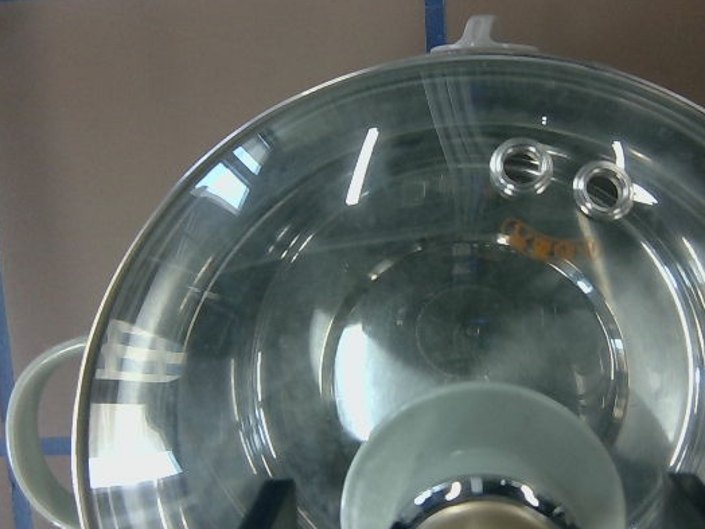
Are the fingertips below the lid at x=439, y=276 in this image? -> yes
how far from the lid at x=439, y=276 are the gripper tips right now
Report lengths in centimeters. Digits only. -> 12.6
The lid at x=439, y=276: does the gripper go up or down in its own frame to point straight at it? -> up
